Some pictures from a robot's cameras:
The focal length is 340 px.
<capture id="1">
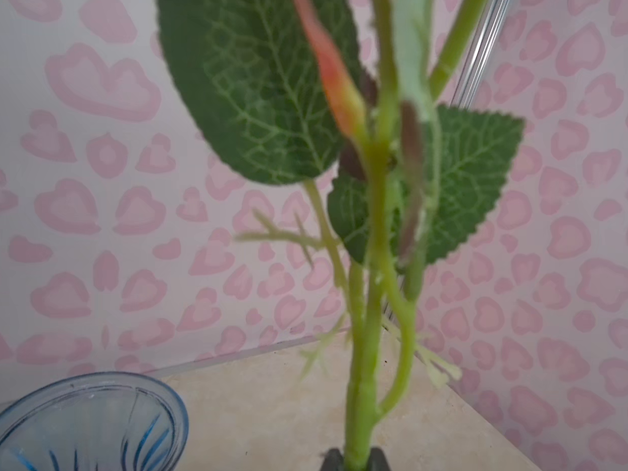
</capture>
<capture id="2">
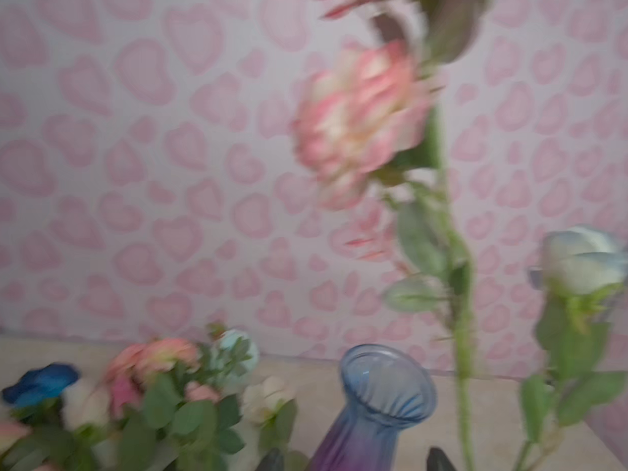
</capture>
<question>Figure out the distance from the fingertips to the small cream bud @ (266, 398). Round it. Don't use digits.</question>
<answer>forty-four centimetres</answer>
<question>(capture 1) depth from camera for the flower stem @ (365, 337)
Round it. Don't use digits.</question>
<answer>eight centimetres</answer>
